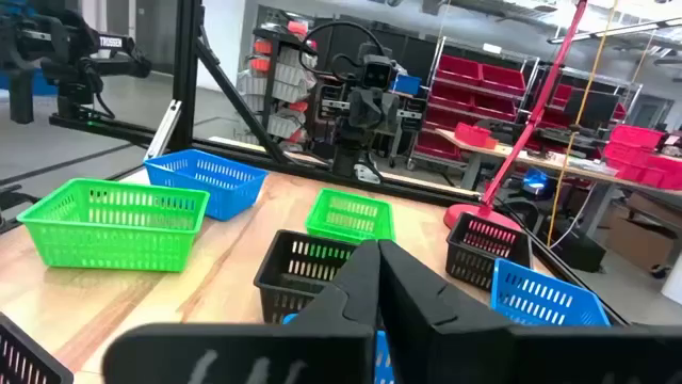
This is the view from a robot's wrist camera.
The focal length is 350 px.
> If the fingertips moved straight toward the black basket @ column 474, row 266 and could travel 300 mm, would they reach it?
A: Yes
B: No
B
> Does the distance from the fingertips to the green basket @ column 96, row 214, in a straight line, come to at most 210 mm?
A: Yes
B: No
B
